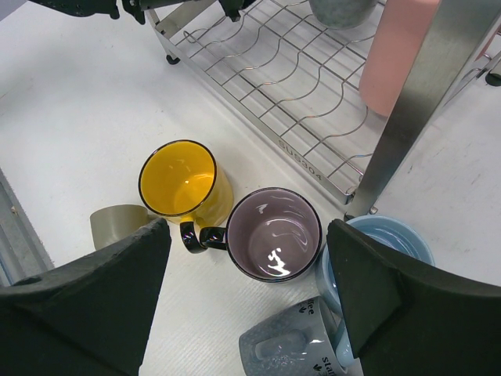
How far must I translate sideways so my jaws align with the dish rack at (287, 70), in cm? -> right 5.4
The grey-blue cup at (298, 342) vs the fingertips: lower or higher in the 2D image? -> lower
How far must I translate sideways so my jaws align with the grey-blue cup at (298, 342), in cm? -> right 4.2
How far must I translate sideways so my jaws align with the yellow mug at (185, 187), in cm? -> left 8.7
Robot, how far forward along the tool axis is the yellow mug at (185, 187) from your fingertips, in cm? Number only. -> 17.9
